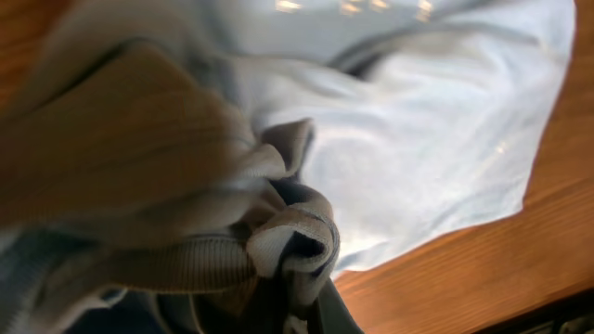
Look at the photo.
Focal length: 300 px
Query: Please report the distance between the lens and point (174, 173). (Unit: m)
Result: It's about 0.152 metres away.
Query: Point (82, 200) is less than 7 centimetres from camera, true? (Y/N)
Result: N
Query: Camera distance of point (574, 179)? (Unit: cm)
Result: It's roughly 30.8 centimetres from the lens.
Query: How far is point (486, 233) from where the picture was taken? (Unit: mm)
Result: It's roughly 313 millimetres from the lens.
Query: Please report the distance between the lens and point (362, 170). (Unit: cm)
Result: Roughly 22.7 centimetres from the viewpoint.
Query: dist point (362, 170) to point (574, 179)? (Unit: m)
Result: About 0.250 metres, straight-line.
